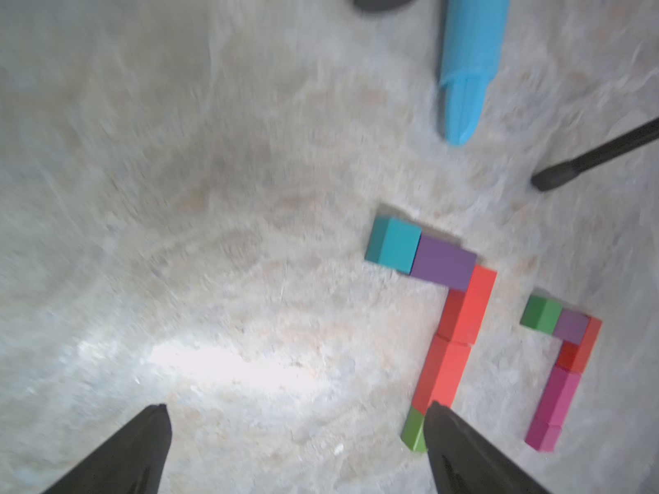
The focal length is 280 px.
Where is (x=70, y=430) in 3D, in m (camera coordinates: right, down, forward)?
(-0.130, 0.086, 0.121)

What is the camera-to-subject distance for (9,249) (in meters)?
0.10

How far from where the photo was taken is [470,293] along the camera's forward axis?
0.22 meters

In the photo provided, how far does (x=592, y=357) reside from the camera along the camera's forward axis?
363mm

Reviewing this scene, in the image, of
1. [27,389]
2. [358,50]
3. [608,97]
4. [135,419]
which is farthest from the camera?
[608,97]

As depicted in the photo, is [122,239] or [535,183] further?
[535,183]

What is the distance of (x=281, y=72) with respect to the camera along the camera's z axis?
148 millimetres

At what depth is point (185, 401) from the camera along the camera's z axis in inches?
5.78

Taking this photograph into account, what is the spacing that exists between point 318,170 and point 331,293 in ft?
0.24

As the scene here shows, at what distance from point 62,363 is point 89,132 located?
103mm

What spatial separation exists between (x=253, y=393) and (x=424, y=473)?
19.3cm

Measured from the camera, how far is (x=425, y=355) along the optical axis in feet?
0.77

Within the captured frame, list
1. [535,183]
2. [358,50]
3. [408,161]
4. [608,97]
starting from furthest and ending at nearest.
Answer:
1. [608,97]
2. [535,183]
3. [408,161]
4. [358,50]

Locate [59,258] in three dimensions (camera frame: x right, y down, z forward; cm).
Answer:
(-12.3, 0.5, 11.3)

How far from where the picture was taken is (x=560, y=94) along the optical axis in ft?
0.85

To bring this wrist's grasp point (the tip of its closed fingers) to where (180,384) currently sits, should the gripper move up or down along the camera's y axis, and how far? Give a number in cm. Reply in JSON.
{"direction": "down", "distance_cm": 1.8}

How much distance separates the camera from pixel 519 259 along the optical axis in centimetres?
26.9

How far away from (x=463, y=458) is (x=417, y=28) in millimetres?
211

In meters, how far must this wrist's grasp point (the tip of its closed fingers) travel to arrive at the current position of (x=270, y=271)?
0.08

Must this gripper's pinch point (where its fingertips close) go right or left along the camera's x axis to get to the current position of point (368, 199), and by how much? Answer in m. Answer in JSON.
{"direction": "right", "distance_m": 0.035}

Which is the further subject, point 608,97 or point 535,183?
point 608,97

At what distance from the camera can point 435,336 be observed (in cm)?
23.1

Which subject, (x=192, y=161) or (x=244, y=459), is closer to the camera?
(x=192, y=161)

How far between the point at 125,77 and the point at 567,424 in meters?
0.53

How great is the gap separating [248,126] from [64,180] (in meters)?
0.09

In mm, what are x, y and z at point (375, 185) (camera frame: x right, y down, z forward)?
(29, -37, 187)

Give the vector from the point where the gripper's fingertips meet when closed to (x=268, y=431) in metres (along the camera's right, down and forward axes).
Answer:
(-0.030, 0.060, 0.082)
